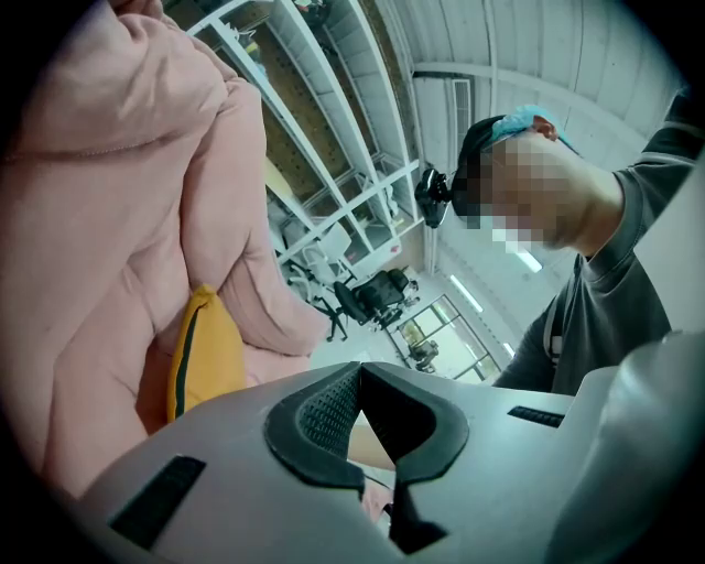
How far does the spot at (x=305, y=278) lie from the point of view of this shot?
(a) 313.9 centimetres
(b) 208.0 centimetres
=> (b)
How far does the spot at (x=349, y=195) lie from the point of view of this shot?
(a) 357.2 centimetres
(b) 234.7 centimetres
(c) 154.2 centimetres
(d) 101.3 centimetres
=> (b)
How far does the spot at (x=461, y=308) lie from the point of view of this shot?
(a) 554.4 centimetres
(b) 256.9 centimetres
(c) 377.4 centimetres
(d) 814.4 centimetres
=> (a)
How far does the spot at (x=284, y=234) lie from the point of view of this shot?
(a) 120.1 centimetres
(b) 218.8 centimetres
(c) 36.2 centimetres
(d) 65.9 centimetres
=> (b)
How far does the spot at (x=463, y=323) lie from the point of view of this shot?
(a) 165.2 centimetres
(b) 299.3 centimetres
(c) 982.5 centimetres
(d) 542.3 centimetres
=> (d)
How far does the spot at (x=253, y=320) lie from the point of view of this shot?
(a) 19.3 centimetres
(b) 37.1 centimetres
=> (b)
